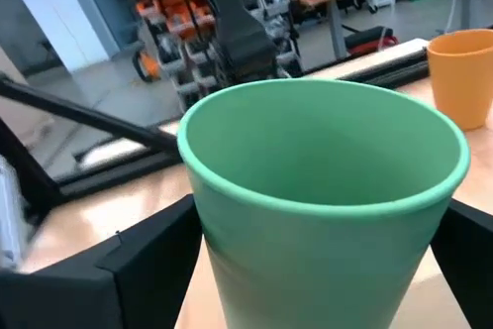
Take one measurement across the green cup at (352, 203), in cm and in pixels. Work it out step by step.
Real size ≈ 6.2 cm
Endpoints: (196, 203), (448, 203)
Apparent size = 448 - 196 = 252 px
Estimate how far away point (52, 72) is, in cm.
499.2
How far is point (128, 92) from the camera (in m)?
3.92
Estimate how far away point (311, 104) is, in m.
0.14
